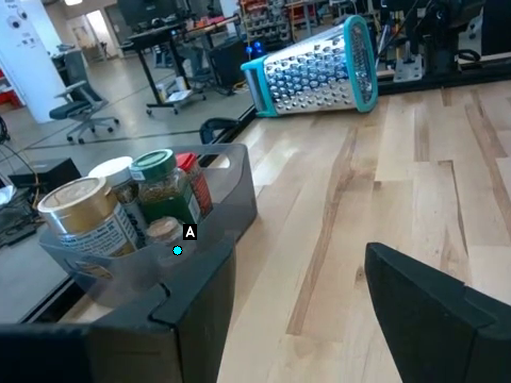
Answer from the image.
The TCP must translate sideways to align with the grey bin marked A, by 9 centimeters left.
